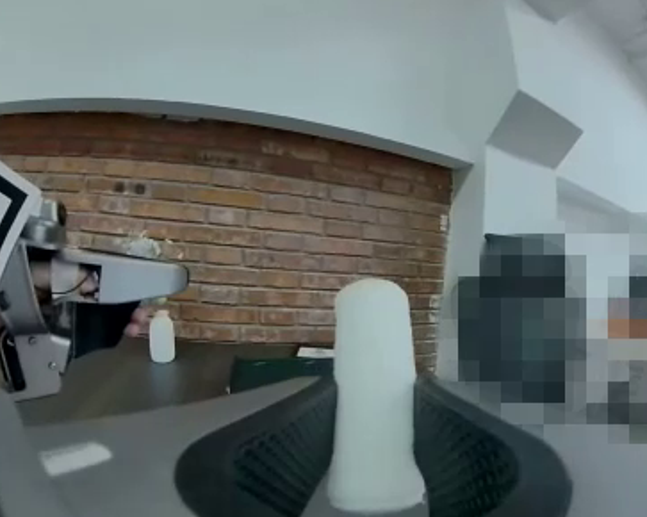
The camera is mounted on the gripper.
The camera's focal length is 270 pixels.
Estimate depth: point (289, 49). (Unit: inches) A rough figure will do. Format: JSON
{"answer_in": 26}
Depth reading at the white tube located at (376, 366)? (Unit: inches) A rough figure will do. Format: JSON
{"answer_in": 4}
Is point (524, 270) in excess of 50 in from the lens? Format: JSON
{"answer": false}
